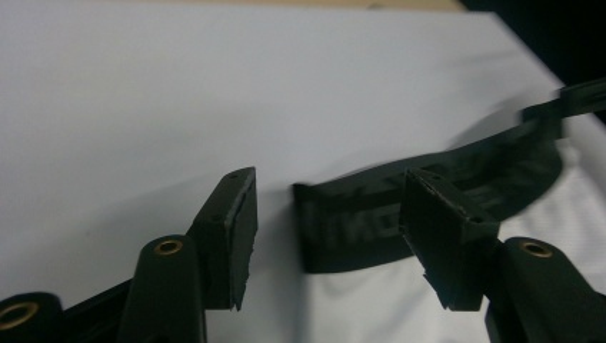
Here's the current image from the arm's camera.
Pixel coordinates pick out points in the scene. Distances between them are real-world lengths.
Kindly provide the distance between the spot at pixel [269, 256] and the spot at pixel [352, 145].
9.0 cm
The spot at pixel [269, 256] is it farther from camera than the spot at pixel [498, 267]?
yep
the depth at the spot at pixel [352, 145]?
18.9 cm
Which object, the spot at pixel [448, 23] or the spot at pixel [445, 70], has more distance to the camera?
the spot at pixel [448, 23]
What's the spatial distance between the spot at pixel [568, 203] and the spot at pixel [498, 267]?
27.7 cm
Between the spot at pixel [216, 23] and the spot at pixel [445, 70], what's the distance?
22.3 cm
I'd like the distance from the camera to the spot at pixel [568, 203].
26.7 cm
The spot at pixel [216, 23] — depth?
19.5 cm
